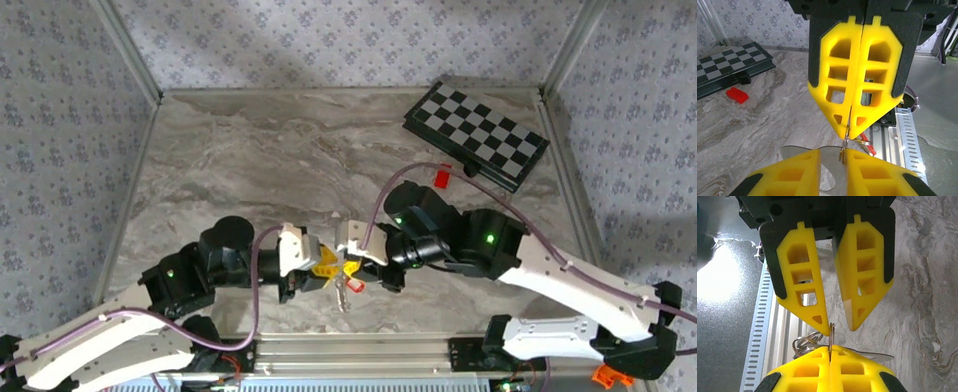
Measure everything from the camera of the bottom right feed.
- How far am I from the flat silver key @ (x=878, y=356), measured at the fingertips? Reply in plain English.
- The Euclidean distance from the gripper fingertips to the flat silver key @ (x=878, y=356) is 29.1 centimeters.
